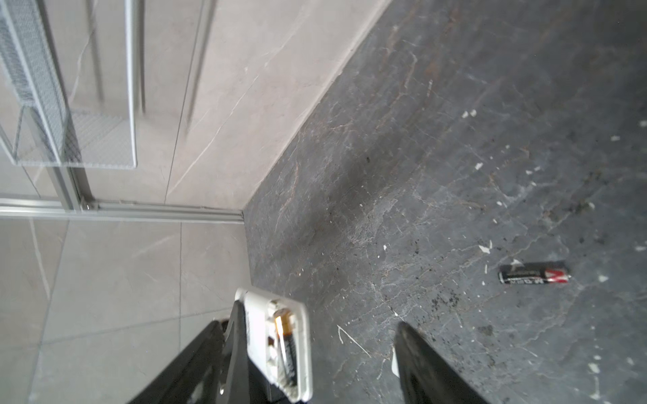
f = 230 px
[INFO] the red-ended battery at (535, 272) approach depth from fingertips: 74 mm.
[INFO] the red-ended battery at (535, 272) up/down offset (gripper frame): Down: 40 mm.
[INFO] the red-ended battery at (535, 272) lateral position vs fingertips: Right: 182 mm.
